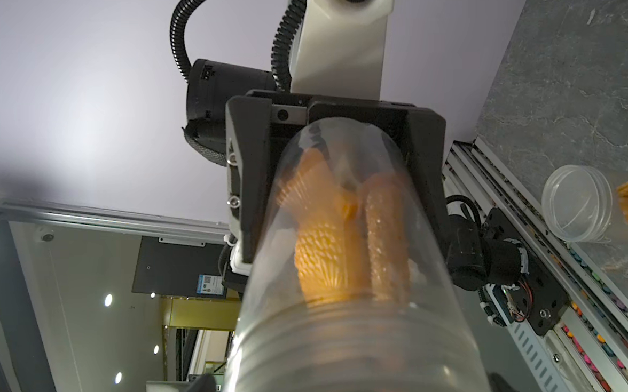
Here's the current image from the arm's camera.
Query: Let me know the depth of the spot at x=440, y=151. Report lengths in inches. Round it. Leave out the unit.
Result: 7
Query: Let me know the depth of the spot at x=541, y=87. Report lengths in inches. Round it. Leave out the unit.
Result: 20
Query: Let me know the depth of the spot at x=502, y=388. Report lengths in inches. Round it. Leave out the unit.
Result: 3
